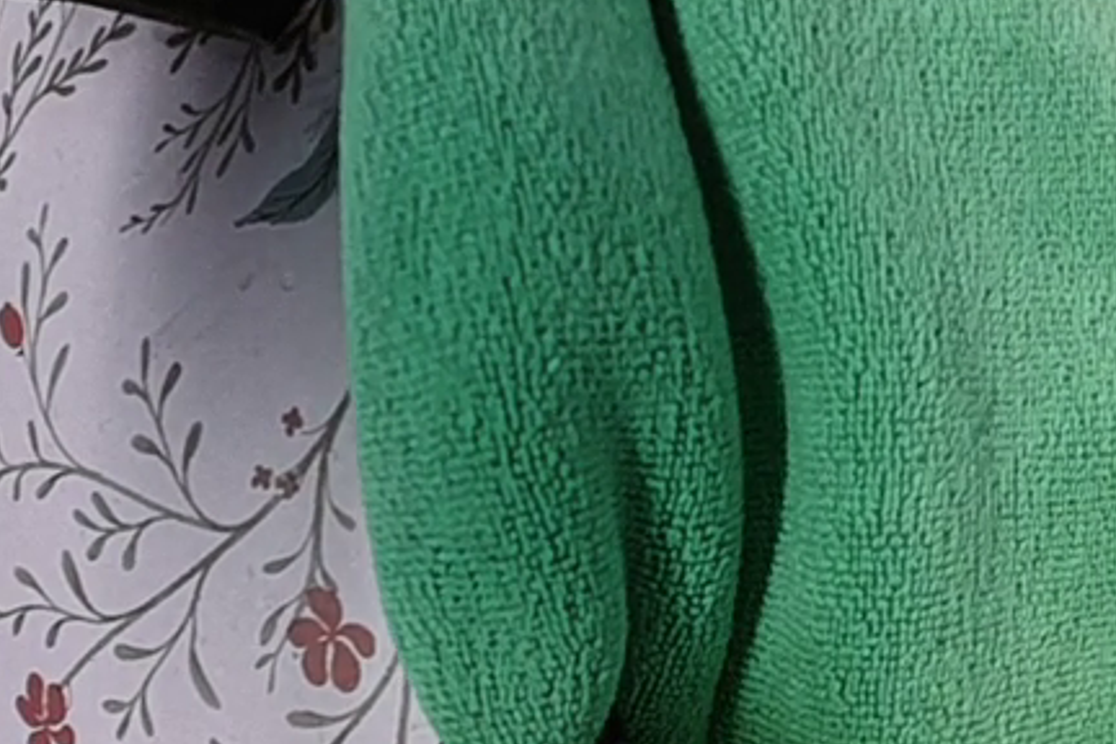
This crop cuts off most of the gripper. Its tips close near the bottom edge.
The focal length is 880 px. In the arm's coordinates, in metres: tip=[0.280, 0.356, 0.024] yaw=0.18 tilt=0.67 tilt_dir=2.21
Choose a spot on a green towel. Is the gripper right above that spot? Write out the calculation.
Green towel: at (967, 412)
Going straight down, the gripper lands at: (581, 697)
Gap right in the image ≈ 0.048 m
Gap up in the image ≈ 0.037 m
Image right, in the arm's axes = (cos(yaw), sin(yaw)) = (cos(0.18), sin(0.18)) = (0.984, 0.179)
Image up, in the arm's axes = (-sin(yaw), cos(yaw)) = (-0.179, 0.984)
Move = gap right · image right + gap up · image up = 0.048 · (0.984, 0.179) + 0.037 · (-0.179, 0.984) = (0.041, 0.045) m
New position = tip + move = (0.280, 0.356) + (0.041, 0.045) = (0.321, 0.401) m
Length of the move = √(0.041² + 0.045²) = 0.061 m
Lined up (within 0.02 m)? 0.061 ≥ 0.02, so no
